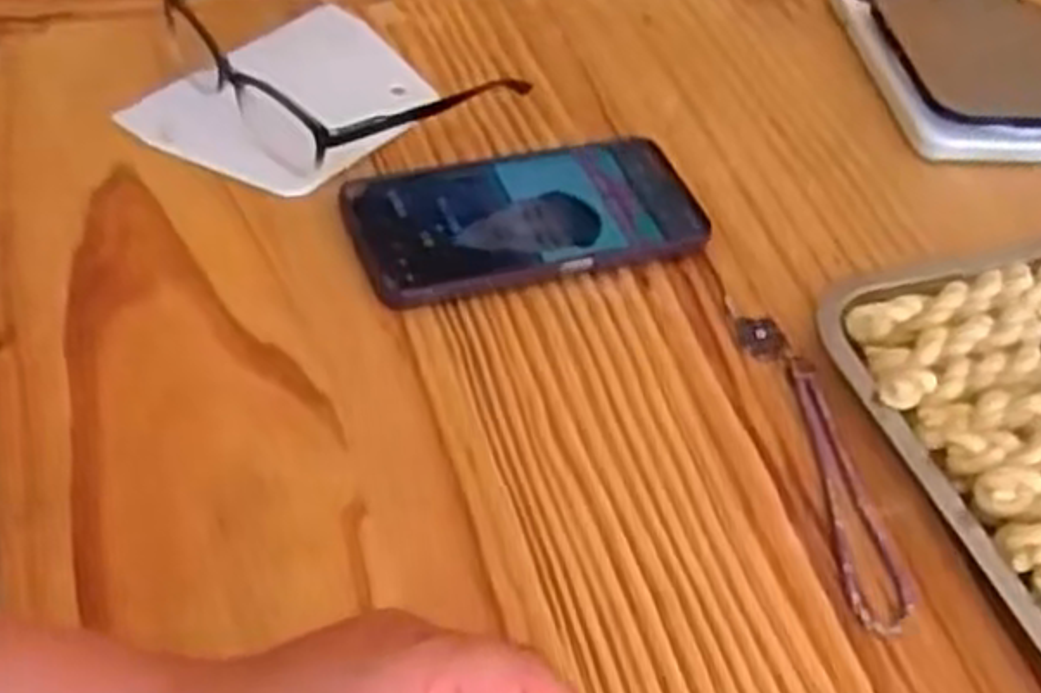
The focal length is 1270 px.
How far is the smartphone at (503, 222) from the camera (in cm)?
59.2
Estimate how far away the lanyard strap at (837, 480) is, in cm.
52.7
